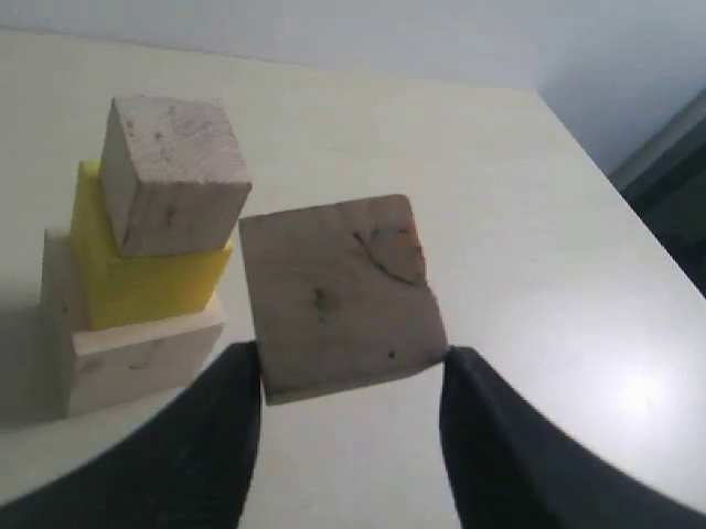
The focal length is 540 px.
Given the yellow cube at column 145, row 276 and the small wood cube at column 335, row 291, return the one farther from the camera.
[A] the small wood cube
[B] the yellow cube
B
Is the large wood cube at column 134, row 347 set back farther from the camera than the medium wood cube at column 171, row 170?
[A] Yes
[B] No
A
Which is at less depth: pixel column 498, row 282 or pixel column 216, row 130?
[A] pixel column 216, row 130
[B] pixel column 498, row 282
A
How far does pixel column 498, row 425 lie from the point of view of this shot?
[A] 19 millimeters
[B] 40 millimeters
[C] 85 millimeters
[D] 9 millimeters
C
